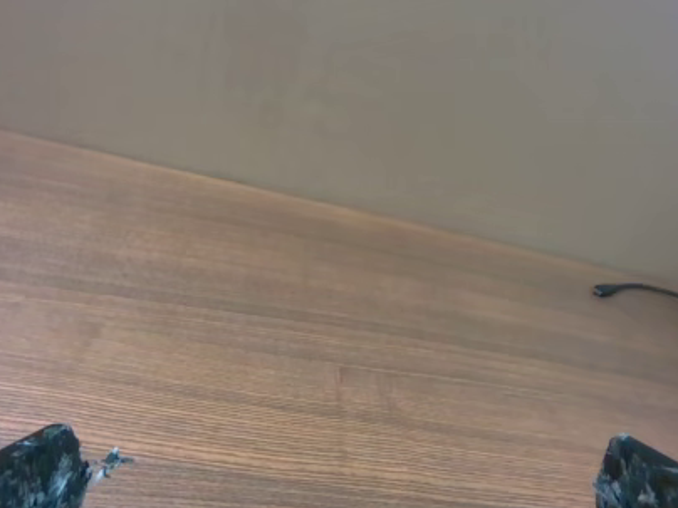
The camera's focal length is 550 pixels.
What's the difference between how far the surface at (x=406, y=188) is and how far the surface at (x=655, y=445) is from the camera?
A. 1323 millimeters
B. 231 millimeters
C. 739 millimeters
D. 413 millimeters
B
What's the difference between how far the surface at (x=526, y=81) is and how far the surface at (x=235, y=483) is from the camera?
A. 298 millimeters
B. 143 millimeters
A
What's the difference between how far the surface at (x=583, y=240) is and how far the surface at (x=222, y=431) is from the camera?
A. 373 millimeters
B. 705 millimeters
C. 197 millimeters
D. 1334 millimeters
A
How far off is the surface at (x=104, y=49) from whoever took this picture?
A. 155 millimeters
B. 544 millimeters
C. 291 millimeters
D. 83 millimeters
B
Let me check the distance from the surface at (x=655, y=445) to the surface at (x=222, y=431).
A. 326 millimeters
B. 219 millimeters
A
